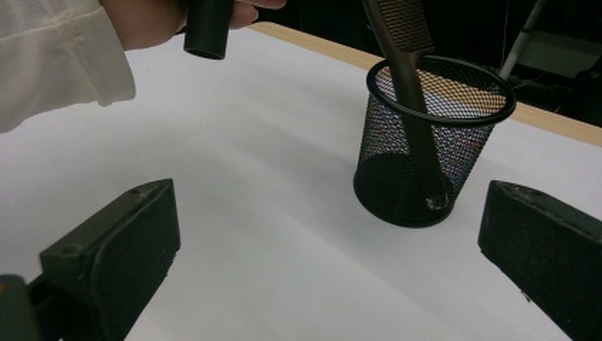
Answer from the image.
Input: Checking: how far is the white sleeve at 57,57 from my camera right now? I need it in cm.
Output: about 15.0 centimeters
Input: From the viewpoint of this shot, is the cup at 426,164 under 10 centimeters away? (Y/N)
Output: N
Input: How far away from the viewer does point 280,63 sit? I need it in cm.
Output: about 43.9 centimeters
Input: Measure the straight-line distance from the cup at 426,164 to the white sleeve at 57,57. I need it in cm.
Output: about 20.9 centimeters
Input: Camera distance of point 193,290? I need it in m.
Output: about 0.195 meters
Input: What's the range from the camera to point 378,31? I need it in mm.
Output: about 206 millimeters
